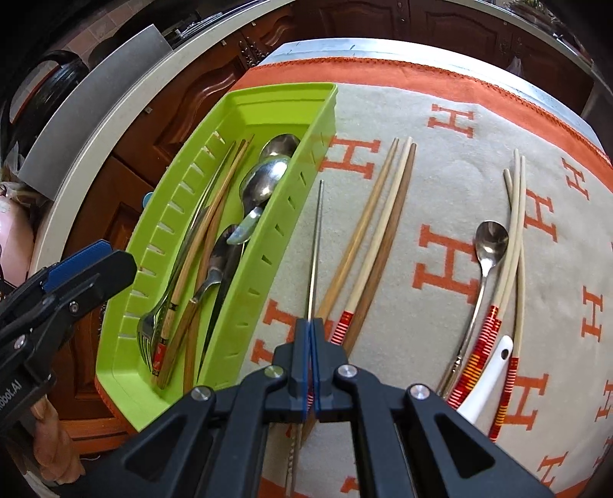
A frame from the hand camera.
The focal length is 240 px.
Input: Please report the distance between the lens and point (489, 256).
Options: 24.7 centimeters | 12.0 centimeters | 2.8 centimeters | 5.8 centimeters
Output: 12.0 centimeters
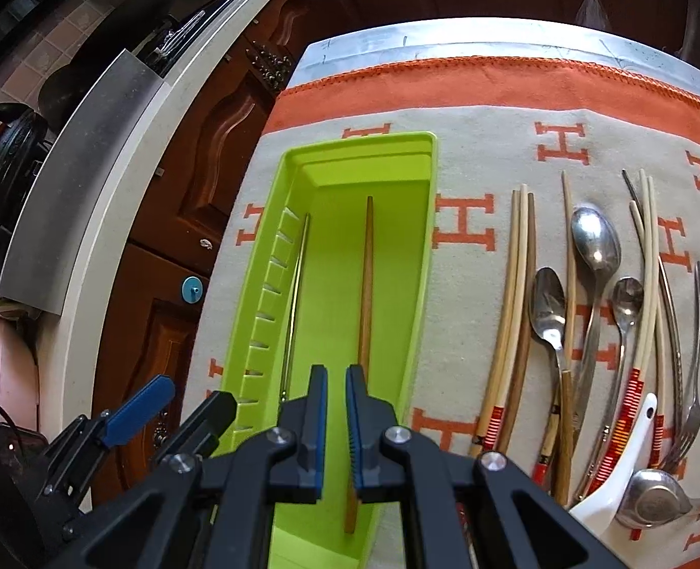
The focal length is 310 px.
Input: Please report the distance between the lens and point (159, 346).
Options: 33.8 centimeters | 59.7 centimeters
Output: 33.8 centimeters
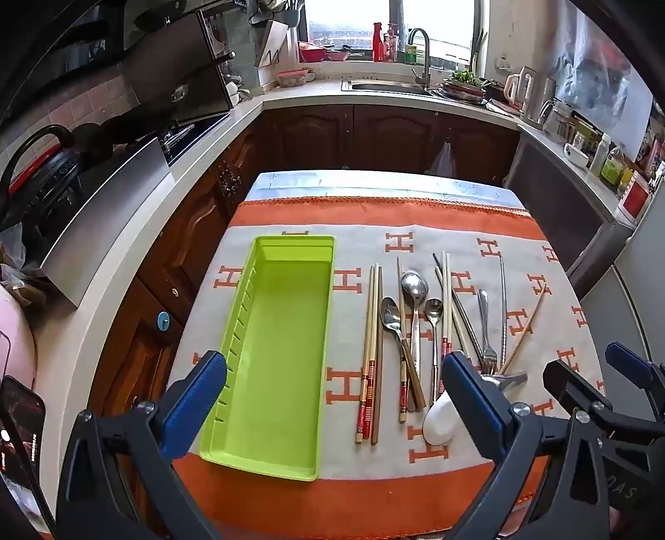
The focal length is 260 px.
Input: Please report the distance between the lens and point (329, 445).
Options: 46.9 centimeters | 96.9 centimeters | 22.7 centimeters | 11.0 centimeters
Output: 22.7 centimeters
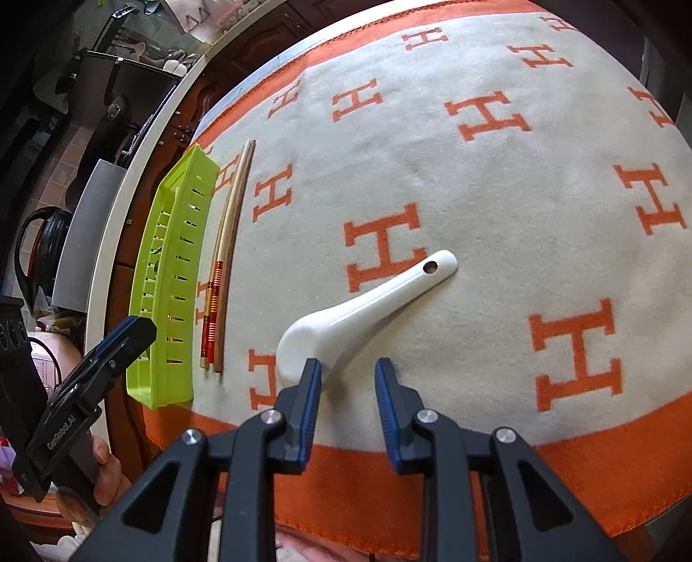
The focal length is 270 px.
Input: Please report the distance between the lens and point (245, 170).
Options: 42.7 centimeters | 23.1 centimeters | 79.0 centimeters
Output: 23.1 centimeters
